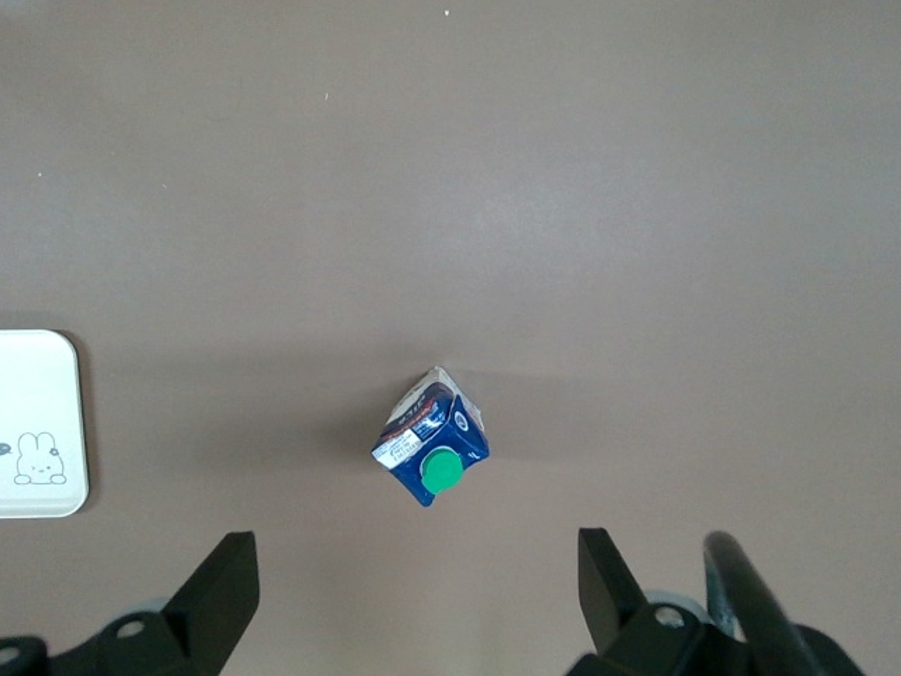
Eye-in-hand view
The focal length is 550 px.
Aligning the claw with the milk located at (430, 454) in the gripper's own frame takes 1 cm to the left and 6 cm down.
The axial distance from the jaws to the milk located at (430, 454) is 27 cm.
